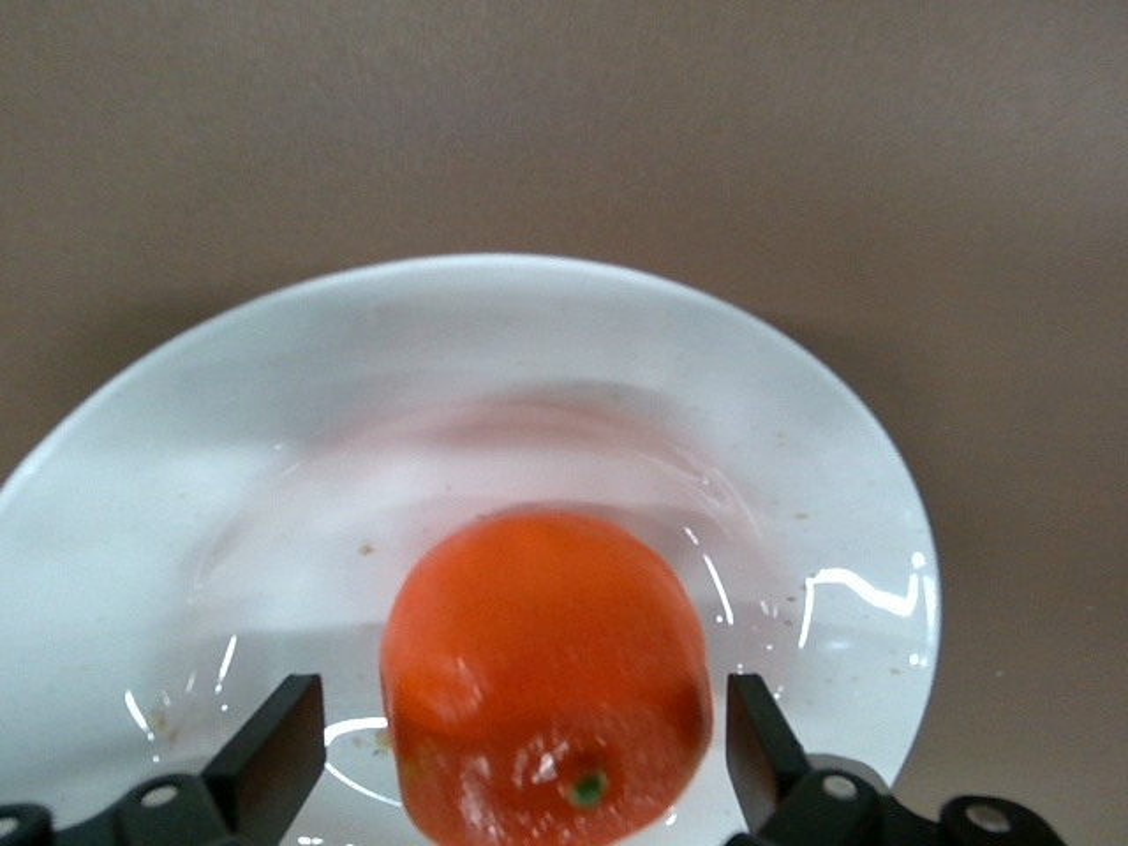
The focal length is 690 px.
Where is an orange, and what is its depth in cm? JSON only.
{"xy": [547, 677], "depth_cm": 13.0}
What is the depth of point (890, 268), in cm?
17.3
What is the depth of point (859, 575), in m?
0.18
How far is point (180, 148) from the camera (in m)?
0.14
